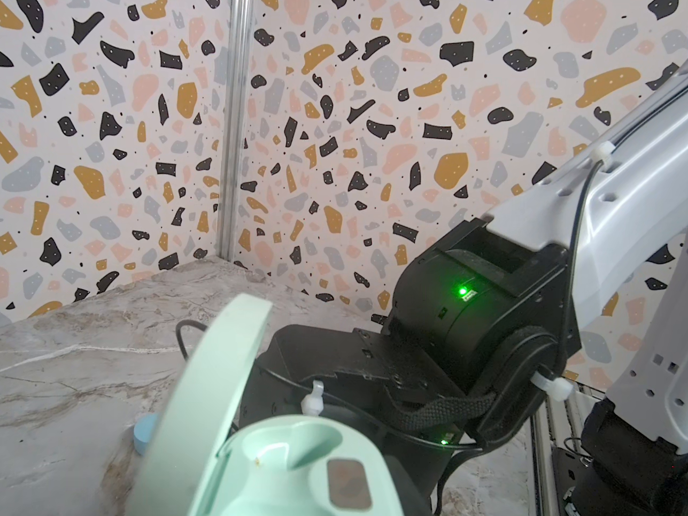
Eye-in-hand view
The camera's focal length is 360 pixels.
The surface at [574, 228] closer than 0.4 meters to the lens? Yes.
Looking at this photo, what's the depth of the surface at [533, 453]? 0.508 meters.
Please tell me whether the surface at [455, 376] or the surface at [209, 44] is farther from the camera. The surface at [209, 44].
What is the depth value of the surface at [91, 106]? 0.524 meters.
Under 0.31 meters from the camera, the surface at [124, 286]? No.
